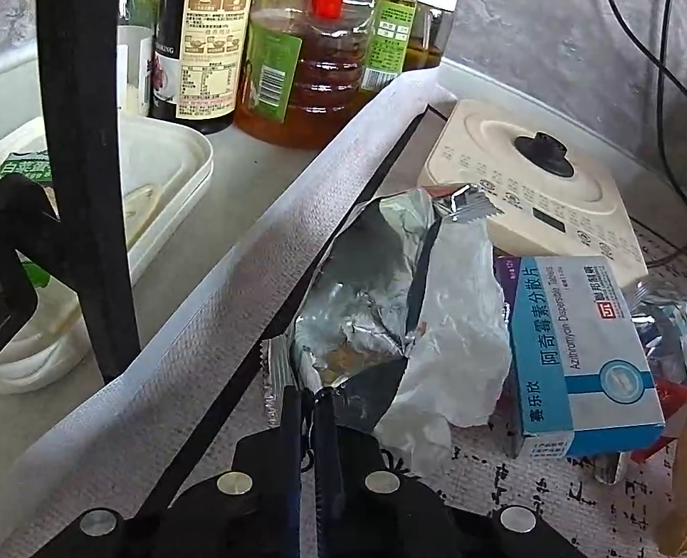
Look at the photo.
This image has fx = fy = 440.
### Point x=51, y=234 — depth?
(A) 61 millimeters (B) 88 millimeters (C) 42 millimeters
(B) 88 millimeters

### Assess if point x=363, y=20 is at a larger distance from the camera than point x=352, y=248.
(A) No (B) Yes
(B) Yes

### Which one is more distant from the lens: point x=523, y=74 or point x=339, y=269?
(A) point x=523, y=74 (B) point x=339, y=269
(A) point x=523, y=74

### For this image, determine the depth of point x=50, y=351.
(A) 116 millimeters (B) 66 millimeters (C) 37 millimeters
(A) 116 millimeters

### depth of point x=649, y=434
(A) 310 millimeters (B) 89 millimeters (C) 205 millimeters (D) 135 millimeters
(D) 135 millimeters

